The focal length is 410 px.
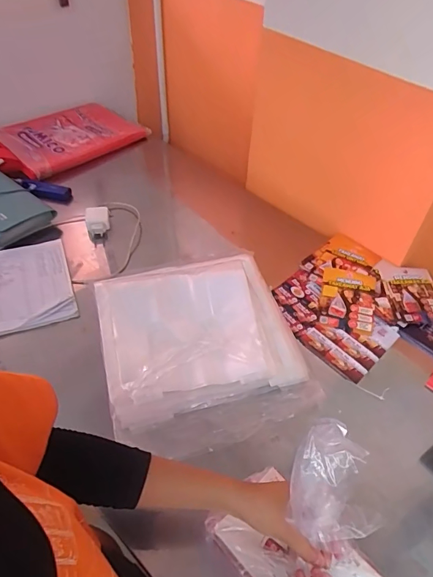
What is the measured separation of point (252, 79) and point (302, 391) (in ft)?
2.858

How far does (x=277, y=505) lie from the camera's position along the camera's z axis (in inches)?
17.10

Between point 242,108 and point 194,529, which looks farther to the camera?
point 242,108

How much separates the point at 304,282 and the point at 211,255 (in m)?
0.197

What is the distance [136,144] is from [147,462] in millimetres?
969

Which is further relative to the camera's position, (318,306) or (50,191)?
(50,191)

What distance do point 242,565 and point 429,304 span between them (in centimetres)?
59.8

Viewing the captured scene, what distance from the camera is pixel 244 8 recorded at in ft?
3.024

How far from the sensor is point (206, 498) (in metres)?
0.436

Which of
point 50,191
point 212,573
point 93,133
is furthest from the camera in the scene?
point 93,133

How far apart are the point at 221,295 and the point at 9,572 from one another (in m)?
0.540

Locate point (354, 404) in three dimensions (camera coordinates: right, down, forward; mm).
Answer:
(227, 191, 671)

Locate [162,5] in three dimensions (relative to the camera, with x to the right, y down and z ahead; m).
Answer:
(-0.122, -0.641, 0.965)

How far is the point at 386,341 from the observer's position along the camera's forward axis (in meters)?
0.752

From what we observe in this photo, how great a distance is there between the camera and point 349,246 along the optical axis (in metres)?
0.908

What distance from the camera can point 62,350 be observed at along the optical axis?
75.6cm

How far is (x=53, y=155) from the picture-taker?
112.3 cm

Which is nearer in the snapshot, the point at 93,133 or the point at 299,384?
the point at 299,384

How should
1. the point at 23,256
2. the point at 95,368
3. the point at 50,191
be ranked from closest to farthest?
the point at 95,368, the point at 23,256, the point at 50,191

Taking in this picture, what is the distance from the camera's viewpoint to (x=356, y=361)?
0.725 meters

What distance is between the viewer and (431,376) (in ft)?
2.326

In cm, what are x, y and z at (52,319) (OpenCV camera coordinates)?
(-29.9, 5.8, 76.3)

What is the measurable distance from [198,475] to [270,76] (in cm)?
97.6
